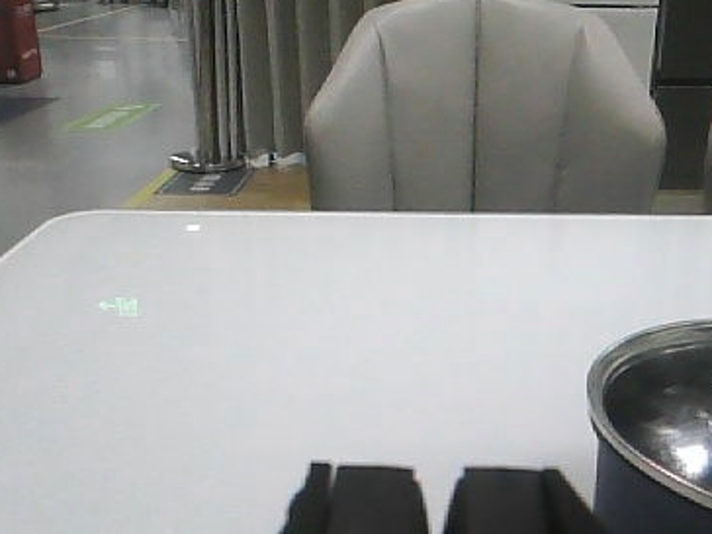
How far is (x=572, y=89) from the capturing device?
130.0cm

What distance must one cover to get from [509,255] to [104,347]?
13.28 inches

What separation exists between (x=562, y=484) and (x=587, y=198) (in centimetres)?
123.3

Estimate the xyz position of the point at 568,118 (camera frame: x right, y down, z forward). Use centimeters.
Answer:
(29.0, -20.4, 130.1)

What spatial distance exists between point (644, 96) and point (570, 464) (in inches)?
34.50

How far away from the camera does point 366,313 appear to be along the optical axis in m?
0.680

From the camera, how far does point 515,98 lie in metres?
1.334

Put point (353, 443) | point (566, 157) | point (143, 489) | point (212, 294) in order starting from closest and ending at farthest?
point (143, 489)
point (353, 443)
point (212, 294)
point (566, 157)

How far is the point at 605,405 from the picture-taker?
366 mm

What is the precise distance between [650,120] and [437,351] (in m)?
0.739

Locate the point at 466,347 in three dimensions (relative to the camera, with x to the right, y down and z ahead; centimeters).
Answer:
(7.2, 5.3, 62.4)

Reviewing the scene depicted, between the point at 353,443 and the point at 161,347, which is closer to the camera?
the point at 353,443

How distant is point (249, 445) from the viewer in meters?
0.514

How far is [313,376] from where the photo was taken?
59.0cm

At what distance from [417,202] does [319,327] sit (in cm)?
71.9

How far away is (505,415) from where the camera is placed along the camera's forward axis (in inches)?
21.08

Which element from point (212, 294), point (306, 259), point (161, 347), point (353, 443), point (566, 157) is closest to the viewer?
point (353, 443)

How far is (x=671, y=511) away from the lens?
0.309 meters

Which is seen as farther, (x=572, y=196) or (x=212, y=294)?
(x=572, y=196)

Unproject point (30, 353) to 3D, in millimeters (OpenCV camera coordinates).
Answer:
(-203, 55, 626)

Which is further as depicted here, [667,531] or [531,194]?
[531,194]

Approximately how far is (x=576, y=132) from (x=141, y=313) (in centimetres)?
78.6

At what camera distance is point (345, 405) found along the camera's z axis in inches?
21.79
